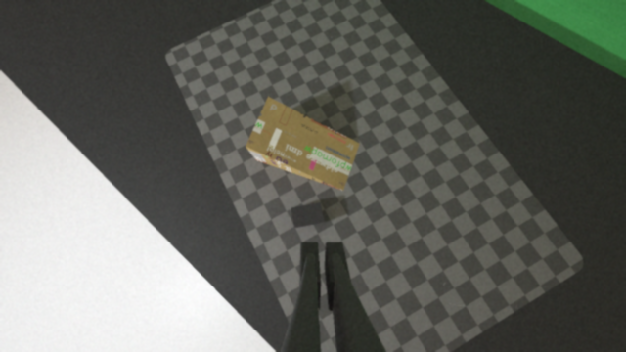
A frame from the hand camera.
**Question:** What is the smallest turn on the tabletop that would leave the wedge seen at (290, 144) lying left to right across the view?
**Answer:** 20 deg.

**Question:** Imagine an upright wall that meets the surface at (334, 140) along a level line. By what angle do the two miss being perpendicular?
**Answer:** 23 deg.

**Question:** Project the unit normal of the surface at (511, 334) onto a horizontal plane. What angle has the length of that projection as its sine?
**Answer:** 0 deg.

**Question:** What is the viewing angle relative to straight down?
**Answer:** 15 deg.

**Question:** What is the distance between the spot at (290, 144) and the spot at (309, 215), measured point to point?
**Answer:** 110 millimeters.

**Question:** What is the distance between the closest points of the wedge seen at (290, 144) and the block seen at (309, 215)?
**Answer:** 32 millimeters.

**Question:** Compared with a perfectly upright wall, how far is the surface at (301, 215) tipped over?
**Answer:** 90 deg.

